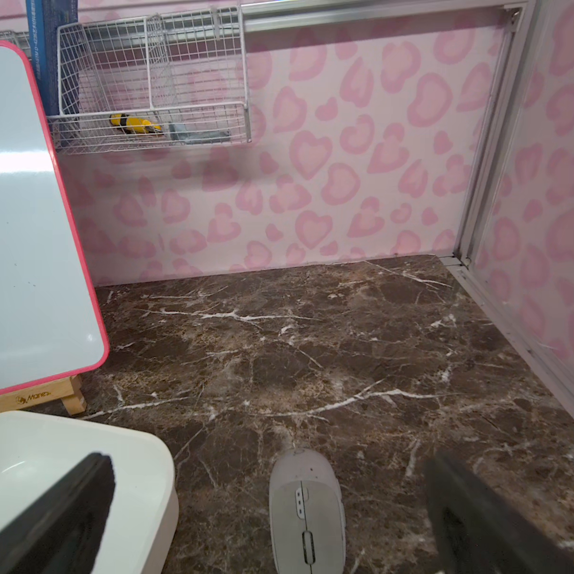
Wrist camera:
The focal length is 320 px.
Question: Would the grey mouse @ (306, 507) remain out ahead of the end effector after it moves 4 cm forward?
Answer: yes

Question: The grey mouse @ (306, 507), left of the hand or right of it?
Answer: My answer: right.

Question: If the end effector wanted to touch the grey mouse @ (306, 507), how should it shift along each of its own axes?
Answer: It's 3.5 cm right, 18.1 cm down and 9.9 cm forward.

